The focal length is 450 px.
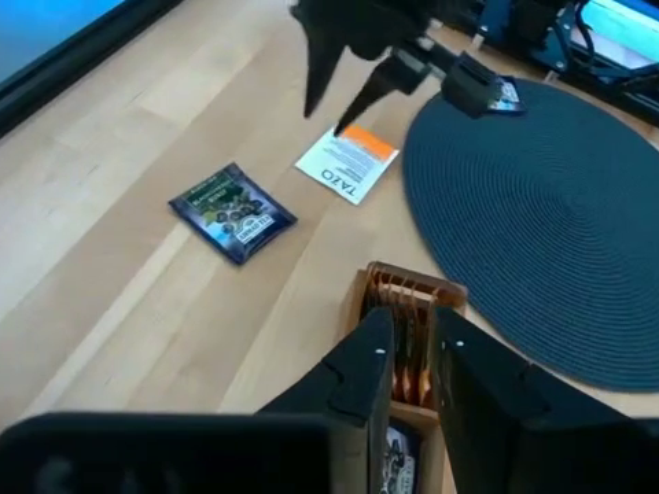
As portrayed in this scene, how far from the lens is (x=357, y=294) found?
0.901 ft

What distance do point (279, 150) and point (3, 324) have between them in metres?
0.238

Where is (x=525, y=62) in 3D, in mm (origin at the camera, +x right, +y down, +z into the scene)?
(257, -243, 562)

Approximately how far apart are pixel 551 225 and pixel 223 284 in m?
0.314

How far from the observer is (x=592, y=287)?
39.0cm

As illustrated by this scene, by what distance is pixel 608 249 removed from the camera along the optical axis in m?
0.420

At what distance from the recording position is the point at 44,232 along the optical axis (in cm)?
32.6

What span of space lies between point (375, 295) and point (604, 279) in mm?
267

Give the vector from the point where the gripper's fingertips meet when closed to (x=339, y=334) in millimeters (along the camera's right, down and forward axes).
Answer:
(-12, 44, 219)

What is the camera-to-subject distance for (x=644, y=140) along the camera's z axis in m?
0.534

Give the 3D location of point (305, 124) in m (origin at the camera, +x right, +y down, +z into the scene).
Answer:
(-0.022, -0.118, 0.432)

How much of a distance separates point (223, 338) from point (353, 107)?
18.6cm

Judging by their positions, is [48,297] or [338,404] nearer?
[338,404]

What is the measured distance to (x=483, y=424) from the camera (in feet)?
0.223

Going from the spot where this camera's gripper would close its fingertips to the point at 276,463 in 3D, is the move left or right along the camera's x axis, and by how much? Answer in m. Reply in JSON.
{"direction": "left", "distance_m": 0.025}

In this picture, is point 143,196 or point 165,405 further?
point 143,196

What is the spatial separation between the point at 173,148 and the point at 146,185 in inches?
1.72

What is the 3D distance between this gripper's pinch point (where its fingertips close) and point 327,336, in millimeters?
221

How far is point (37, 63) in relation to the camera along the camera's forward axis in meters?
0.386

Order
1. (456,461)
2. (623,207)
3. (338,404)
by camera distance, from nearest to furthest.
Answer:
(338,404), (456,461), (623,207)

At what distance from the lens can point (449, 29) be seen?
1.880ft

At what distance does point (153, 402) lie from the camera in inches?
11.08

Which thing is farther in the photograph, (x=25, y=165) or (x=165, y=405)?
(x=25, y=165)

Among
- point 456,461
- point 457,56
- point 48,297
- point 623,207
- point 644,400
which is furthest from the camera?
point 623,207

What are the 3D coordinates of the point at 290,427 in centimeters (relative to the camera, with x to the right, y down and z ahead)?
(-0.3, 1.4, 3.5)

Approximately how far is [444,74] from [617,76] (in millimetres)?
428

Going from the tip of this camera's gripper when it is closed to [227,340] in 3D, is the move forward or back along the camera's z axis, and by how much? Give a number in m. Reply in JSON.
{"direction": "forward", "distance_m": 0.201}
